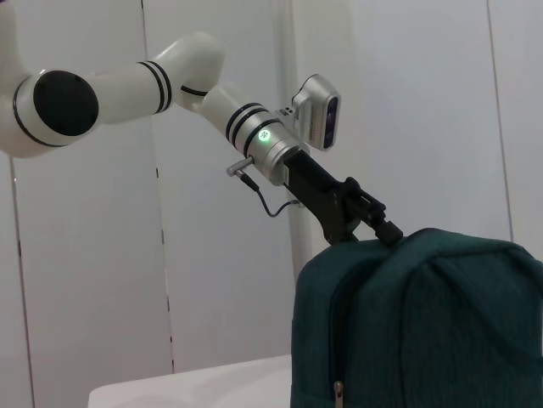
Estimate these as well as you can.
1. Pixel (97, 240) is how far from the camera in feet?
4.5 feet.
2. how far between pixel (77, 229) and pixel (160, 136)
(Unit: feet)
1.1 feet.
3. Is it more than 2 feet from the camera to pixel (77, 229)?
Yes.
